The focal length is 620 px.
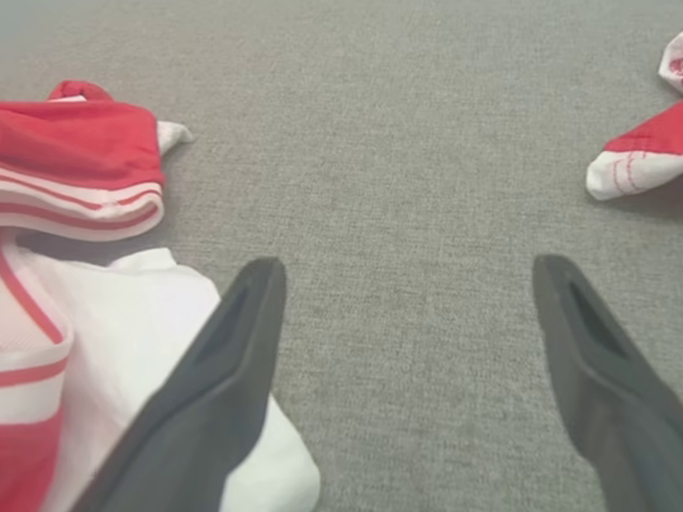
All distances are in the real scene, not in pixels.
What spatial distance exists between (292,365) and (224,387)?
4.15 inches

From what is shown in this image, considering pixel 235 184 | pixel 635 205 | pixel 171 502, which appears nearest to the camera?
pixel 171 502

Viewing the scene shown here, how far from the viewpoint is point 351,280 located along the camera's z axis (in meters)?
0.202

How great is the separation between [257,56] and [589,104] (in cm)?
16.7

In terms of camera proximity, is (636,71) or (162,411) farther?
(636,71)

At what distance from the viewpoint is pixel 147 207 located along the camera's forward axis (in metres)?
0.212

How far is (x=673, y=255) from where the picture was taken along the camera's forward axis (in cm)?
19.1

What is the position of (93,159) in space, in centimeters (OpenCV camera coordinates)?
(-8.2, -3.3, 21.6)

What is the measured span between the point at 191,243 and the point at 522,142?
13.0cm

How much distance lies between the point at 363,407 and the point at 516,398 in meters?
0.041

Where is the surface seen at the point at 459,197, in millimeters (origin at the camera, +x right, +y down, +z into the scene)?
(42, -21, 222)

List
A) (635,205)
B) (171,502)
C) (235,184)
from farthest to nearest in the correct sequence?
(235,184) > (635,205) > (171,502)

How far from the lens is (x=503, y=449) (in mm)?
161

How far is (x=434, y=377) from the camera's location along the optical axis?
17.6 cm

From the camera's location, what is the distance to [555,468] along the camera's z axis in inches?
6.14

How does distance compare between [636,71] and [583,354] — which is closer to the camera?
[583,354]

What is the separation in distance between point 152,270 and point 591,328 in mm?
144

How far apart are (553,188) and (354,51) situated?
0.141m

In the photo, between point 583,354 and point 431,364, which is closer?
point 583,354

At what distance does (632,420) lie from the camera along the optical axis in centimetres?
7.1

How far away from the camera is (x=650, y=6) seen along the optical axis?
33.0cm

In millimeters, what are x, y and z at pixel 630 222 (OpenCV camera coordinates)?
(97, -11, 203)

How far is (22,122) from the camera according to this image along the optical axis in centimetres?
22.3
